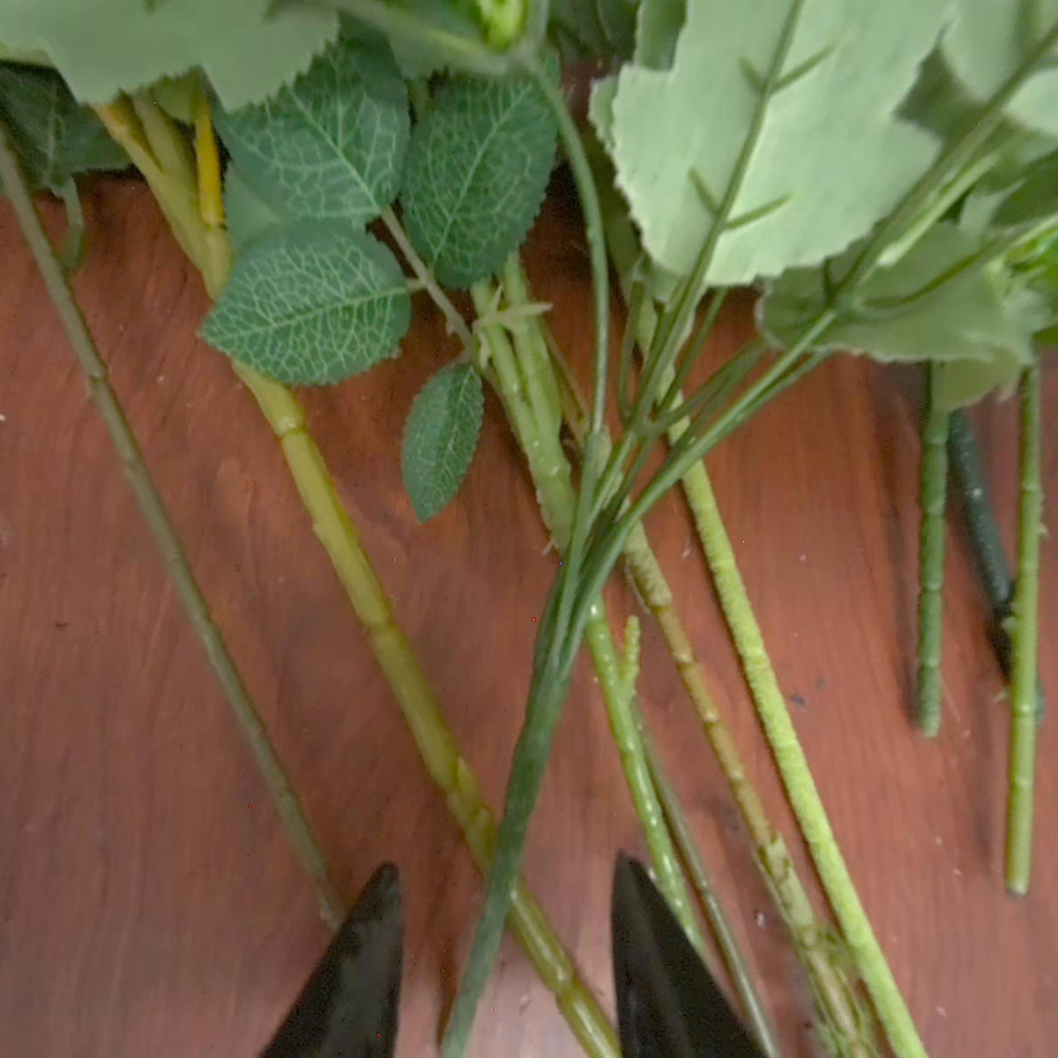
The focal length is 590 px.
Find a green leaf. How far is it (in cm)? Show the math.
Pixel: (310, 310)
Opposite edges: (277, 380), (354, 230)
Size in pixels = sqrt((354 - 277)**2 + (380 - 230)**2) = 169 px
Real size ~ 3.2 cm
Distance from the camera = focal length * real size / size in pixels = 590 * 3.2 / 169 = 11.2 cm
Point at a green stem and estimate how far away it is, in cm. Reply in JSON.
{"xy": [99, 387], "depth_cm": 12.8}
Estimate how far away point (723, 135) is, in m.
0.090
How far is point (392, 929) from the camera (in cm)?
8.3
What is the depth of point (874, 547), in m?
0.169
